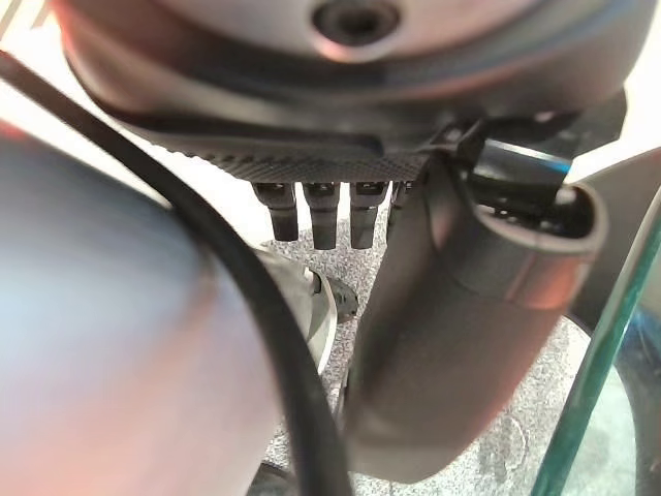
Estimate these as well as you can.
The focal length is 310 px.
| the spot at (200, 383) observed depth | 85 mm |
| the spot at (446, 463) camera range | 97 mm |
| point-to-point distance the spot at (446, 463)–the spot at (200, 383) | 77 mm |
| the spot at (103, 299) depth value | 64 mm |
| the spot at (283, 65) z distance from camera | 49 mm |
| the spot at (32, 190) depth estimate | 58 mm |
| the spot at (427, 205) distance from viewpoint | 70 mm |
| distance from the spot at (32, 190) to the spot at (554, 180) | 100 mm |
